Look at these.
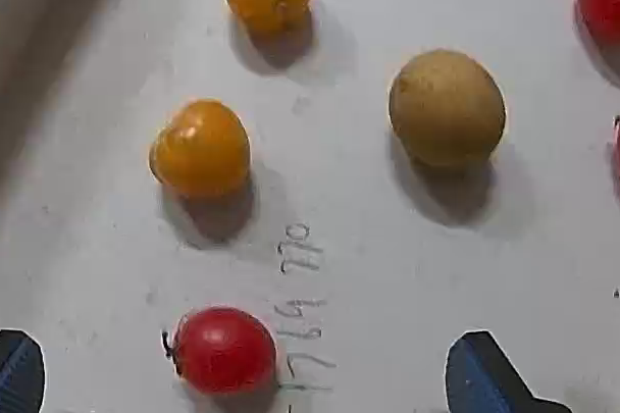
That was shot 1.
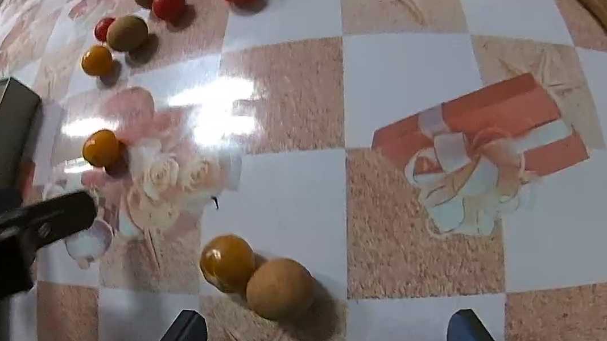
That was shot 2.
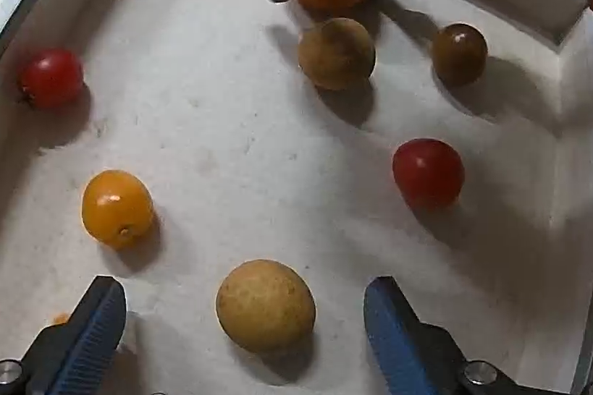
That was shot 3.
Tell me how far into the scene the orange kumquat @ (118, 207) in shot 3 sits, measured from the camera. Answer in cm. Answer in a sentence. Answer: The orange kumquat @ (118, 207) in shot 3 has a depth from the camera of 12.1 cm.
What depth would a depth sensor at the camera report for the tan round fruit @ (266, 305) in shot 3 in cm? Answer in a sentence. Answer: The camera's distance to the tan round fruit @ (266, 305) in shot 3 comes out to 11.0 cm.
